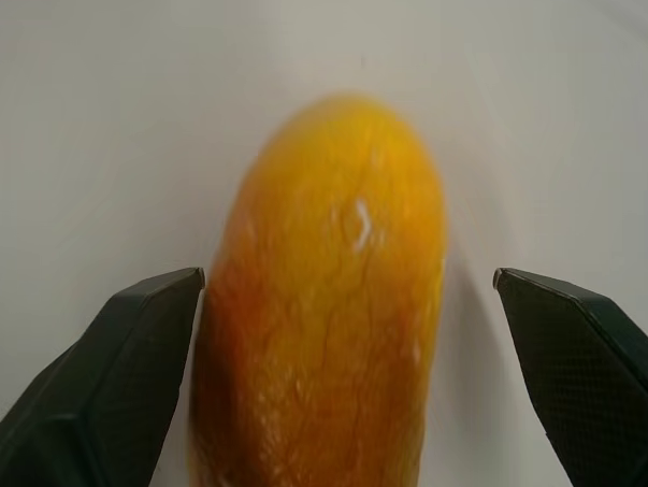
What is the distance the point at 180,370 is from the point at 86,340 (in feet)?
0.051

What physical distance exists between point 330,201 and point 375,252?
0.012m

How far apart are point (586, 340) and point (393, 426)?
1.37 inches

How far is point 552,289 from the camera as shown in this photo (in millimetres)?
79

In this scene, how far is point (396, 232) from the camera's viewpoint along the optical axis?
0.077 metres

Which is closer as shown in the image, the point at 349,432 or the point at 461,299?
the point at 349,432

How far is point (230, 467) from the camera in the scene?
70mm

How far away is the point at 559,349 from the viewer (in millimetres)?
77

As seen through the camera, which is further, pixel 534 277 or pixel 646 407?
pixel 534 277

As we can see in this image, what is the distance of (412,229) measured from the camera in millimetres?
81

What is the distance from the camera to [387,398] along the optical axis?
0.235ft

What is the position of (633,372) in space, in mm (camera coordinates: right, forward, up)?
(44, 60, -18)

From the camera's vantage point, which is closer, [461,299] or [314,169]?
[314,169]

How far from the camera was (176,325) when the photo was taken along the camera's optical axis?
0.239 ft

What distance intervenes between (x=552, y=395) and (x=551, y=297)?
0.018m

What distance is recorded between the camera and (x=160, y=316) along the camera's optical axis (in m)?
0.071

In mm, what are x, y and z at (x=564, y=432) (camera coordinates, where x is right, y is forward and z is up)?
(43, 75, -34)

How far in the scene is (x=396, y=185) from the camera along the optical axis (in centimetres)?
8.1

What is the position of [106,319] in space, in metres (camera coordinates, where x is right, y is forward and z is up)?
(-0.035, 0.067, -0.012)

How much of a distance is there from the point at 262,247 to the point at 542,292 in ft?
0.177

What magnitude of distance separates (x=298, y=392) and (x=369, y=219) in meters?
0.031
